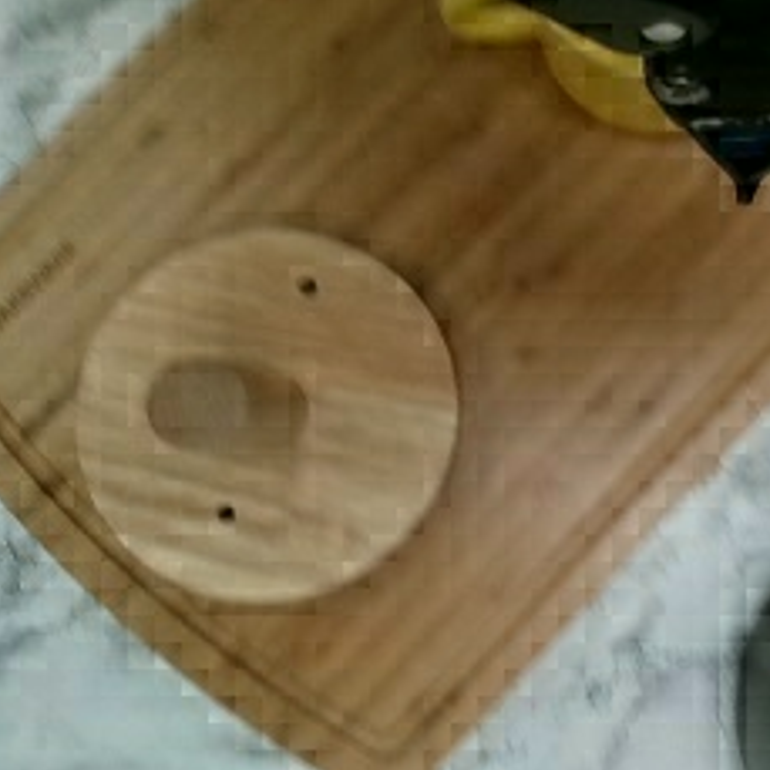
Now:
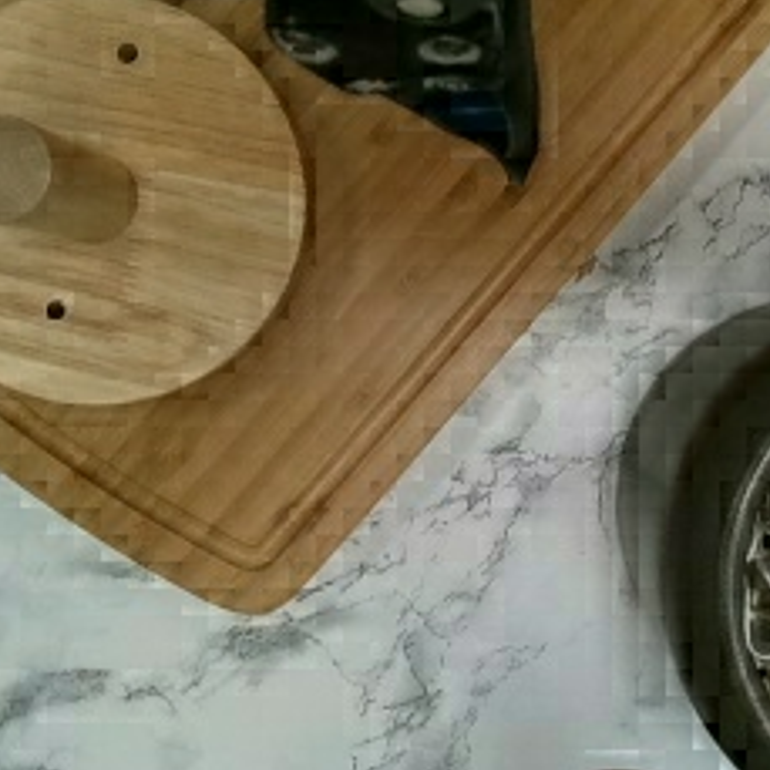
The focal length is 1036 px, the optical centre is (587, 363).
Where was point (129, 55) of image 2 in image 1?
[309, 289]
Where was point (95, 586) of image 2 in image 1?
[232, 765]
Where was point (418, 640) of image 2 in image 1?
out of view
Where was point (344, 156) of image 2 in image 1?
[489, 369]
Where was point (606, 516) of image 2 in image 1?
[729, 721]
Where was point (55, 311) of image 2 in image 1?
[225, 515]
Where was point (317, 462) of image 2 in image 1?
[453, 659]
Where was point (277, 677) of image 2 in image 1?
out of view
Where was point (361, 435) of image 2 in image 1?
[495, 634]
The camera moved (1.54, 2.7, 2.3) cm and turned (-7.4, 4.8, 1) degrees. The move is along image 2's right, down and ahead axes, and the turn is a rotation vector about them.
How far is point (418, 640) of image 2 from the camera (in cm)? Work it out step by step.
Match in image 1: out of view, so can't triangulate
Depth by eye ≈ 40.5 cm
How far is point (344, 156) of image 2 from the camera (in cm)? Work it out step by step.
Match in image 1: (489, 369)
Lens distortion: small
With the camera's turn undone = (489, 369) rotated by (7.4, -4.8, -1) degrees = (398, 236)
Shift in y = 236 - 156 = 80 px
Pixels from centre = 236 - 363 = -127 px
Depth = (focal length · move down - pixels from centre · move ahead) / shift = (1036 · 2.7 - (-127) · 2.3) / 80 = (2797.2 - (-292.1)) / 80 = 3089.3 / 80 = 38.6 cm
